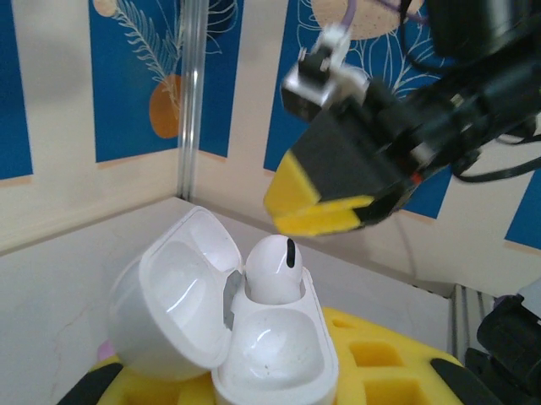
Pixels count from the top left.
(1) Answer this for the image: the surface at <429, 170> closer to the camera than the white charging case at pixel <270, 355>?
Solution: No
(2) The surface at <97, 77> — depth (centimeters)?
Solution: About 65.1cm
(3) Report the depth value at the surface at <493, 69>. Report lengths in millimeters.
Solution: About 214mm
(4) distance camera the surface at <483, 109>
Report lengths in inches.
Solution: About 8.3in
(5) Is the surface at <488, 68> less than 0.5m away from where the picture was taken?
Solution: Yes
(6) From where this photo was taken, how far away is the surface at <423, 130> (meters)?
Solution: About 0.187m
